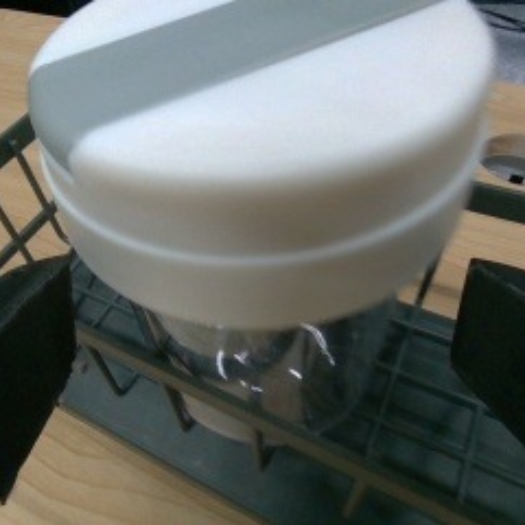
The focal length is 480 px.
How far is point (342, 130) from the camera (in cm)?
6.4
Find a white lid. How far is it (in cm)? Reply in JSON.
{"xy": [259, 202], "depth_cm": 6.2}
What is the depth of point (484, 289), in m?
0.084
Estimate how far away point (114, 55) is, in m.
0.084
